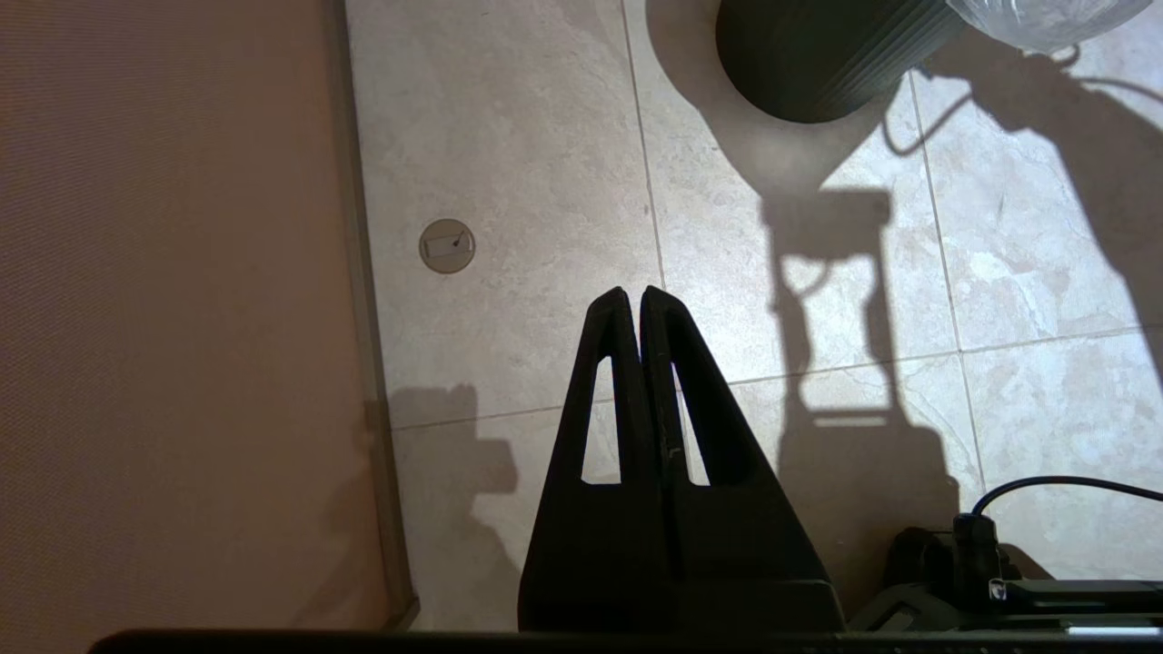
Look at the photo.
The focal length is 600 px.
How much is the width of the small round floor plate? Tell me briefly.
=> My estimate is 5.8 cm.
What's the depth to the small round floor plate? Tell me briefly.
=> 63.0 cm.
